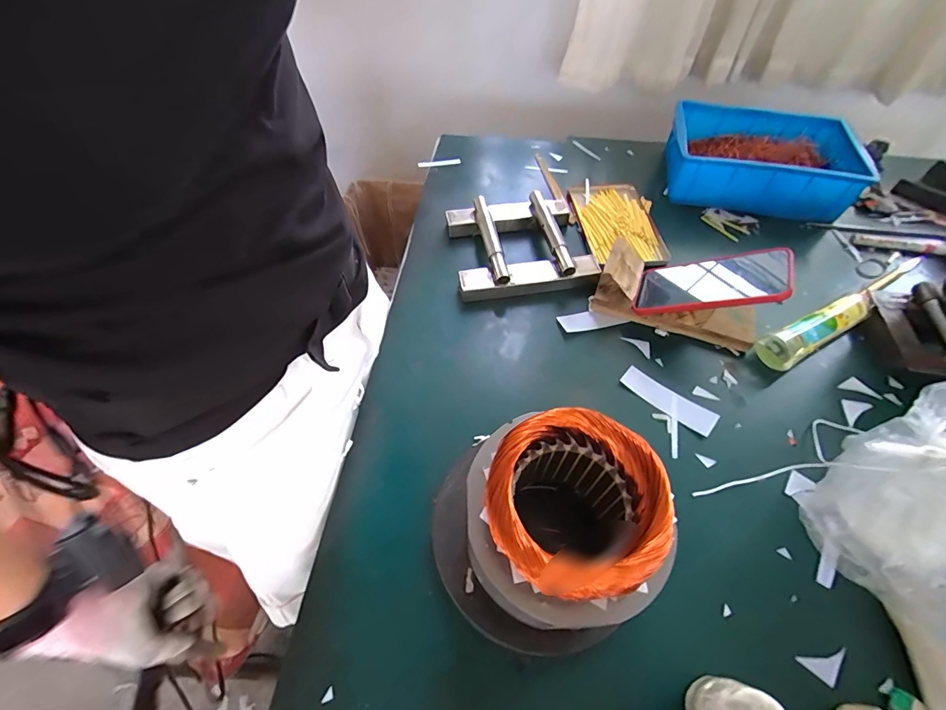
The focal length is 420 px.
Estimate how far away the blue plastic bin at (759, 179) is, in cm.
71.1
